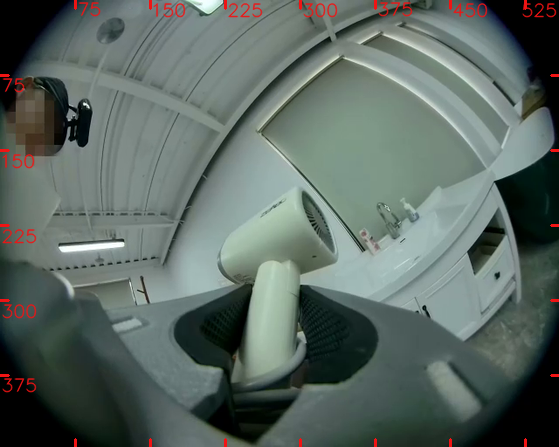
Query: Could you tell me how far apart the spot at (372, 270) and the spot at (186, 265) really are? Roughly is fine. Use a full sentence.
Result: Taking depth into account, the spot at (372, 270) and the spot at (186, 265) are 290 centimetres apart.
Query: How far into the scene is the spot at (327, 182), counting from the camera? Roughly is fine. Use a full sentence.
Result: The estimated depth of the spot at (327, 182) from the camera is 109 centimetres.
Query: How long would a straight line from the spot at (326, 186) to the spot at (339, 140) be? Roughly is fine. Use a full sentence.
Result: The Euclidean distance from the spot at (326, 186) to the spot at (339, 140) measures 44 centimetres.
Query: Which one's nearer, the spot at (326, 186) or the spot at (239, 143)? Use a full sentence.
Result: Looking at the spot at (326, 186) and the spot at (239, 143), what sits nearer the lens is the spot at (326, 186).
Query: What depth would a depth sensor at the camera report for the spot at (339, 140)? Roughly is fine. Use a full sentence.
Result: The range from the camera to the spot at (339, 140) is 101 centimetres.
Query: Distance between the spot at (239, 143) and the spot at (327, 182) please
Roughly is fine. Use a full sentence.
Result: The segment joining the spot at (239, 143) and the spot at (327, 182) has a length of 113 centimetres.
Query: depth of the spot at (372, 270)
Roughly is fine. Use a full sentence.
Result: In camera coordinates, the spot at (372, 270) has a depth of 66 centimetres.
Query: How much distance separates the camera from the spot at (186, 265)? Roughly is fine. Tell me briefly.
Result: The depth of the spot at (186, 265) is 222 centimetres.
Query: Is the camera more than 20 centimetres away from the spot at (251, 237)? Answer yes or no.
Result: No
